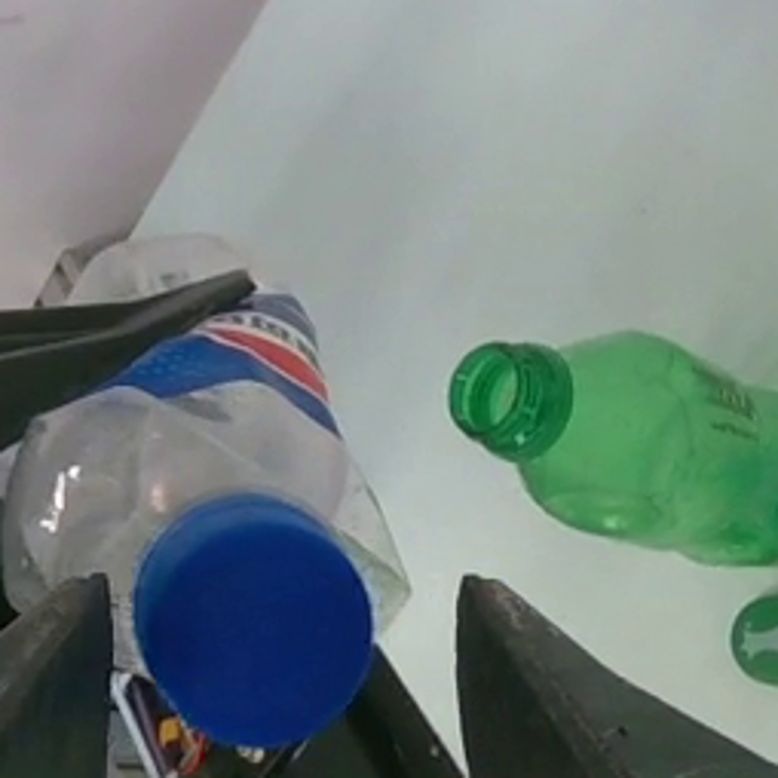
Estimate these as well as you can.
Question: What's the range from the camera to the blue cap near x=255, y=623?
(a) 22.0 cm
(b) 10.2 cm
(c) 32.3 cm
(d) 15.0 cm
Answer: d

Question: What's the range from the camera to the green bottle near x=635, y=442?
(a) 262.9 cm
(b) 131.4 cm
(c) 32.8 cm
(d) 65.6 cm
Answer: c

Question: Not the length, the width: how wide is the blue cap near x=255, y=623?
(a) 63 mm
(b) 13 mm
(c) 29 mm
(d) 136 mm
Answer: c

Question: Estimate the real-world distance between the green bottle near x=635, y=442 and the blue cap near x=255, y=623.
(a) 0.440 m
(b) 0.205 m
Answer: b

